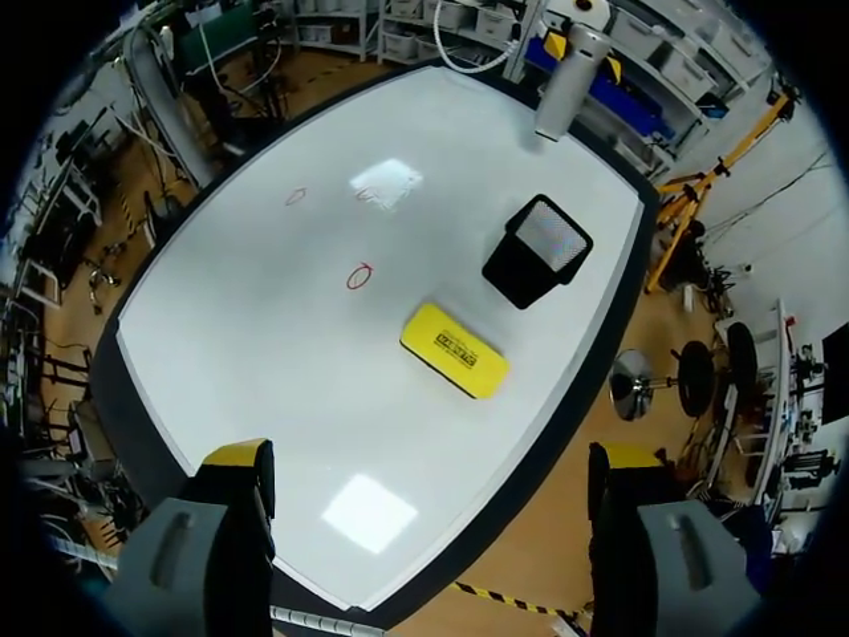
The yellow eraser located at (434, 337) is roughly 2 in across.
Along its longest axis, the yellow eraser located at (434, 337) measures 4 in.
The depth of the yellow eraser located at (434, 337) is 11 in.
